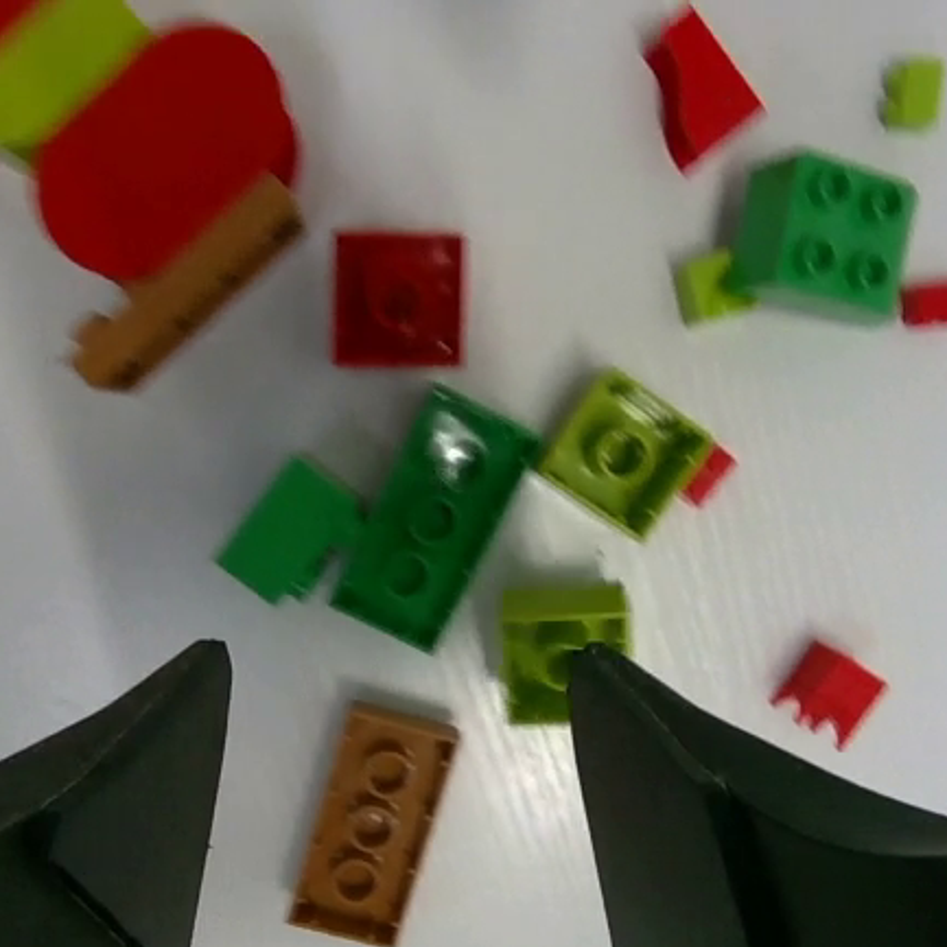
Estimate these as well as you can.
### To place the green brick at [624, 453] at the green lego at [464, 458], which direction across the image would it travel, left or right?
left

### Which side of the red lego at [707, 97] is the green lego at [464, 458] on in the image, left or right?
left

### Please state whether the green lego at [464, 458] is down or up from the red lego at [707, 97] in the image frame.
down

